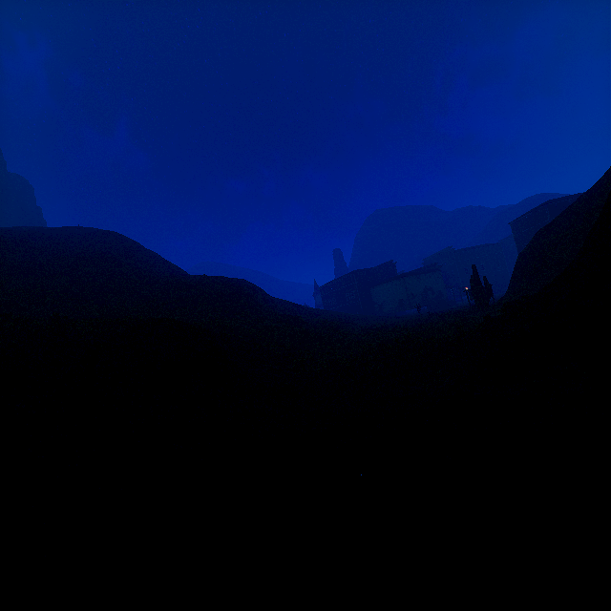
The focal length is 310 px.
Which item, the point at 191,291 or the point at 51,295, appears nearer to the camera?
the point at 51,295

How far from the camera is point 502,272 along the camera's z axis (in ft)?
230

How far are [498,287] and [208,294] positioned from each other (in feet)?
220

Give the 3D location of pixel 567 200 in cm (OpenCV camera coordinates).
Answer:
(3501, -1397, 4081)

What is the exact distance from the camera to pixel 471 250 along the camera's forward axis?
230 ft

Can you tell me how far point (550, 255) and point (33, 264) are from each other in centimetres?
4154

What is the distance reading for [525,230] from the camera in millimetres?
45781

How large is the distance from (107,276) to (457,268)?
67072 mm

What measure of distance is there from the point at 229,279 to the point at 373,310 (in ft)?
126

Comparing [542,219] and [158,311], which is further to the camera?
[542,219]

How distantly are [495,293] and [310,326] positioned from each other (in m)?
59.0

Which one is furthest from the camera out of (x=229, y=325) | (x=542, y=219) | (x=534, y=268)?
(x=542, y=219)

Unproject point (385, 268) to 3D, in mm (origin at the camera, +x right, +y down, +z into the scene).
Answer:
(18103, -8347, 69375)

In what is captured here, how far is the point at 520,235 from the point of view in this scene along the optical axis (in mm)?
47094

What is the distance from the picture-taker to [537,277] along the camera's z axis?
67.9ft

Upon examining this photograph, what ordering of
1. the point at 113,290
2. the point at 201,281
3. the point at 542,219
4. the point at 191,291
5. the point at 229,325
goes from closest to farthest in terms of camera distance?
the point at 229,325 < the point at 113,290 < the point at 191,291 < the point at 201,281 < the point at 542,219

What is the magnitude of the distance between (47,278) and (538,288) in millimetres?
36962

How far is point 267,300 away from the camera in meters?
40.7

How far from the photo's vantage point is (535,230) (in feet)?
144

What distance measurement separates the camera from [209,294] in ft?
97.3

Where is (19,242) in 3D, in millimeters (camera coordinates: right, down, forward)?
(-30827, -6742, 32938)

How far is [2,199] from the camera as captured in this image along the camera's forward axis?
70.7 metres

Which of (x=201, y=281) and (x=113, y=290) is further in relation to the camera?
(x=201, y=281)
